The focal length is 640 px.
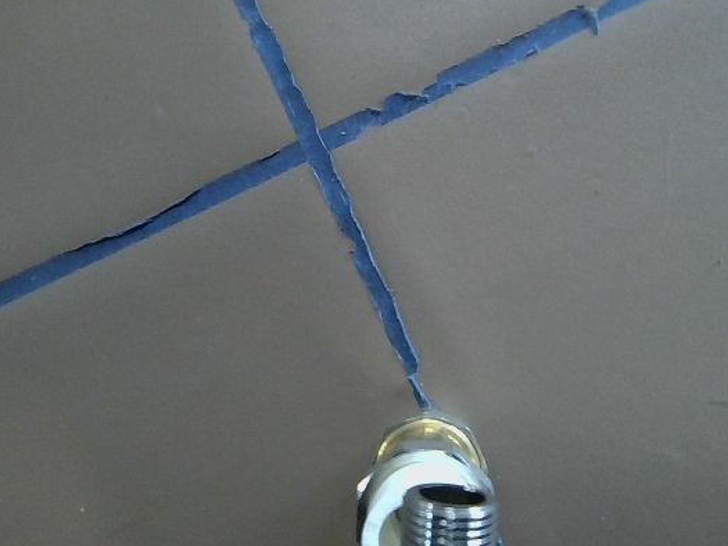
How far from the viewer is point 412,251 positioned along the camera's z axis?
0.268 metres

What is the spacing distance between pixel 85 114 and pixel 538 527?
10.28 inches

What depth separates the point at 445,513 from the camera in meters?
0.164

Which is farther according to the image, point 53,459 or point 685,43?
point 53,459

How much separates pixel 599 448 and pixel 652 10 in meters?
0.180

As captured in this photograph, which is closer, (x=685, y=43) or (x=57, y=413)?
(x=685, y=43)

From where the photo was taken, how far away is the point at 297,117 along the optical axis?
0.900 feet

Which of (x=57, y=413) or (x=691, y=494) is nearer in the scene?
(x=691, y=494)

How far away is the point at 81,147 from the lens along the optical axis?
285 mm

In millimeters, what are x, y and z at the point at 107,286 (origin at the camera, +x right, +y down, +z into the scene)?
(-111, 6, 282)

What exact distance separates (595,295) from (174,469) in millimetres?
192

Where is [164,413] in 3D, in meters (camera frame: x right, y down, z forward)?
(-0.086, 0.061, 0.277)

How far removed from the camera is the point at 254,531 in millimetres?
271

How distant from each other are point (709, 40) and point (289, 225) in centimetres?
18.8

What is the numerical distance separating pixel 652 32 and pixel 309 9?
0.467 feet

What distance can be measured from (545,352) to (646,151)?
0.301 ft

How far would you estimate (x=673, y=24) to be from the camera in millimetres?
259

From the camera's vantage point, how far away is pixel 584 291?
260 millimetres

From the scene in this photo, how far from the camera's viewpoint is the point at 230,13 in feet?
0.915

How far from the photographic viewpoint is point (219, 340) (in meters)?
0.276

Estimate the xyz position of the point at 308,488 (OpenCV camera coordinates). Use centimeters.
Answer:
(-2.3, 9.1, 26.9)
